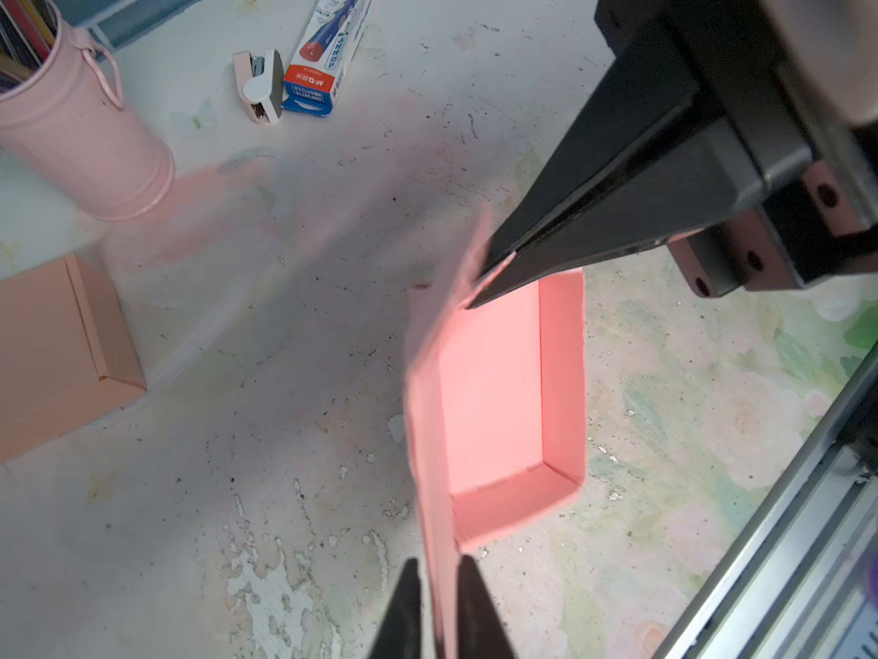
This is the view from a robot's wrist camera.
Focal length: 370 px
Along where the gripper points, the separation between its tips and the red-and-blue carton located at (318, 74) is 38.4 cm.
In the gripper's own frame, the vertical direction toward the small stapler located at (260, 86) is up.
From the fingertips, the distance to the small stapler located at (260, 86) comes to 41.6 cm.
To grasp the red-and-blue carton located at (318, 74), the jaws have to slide left.
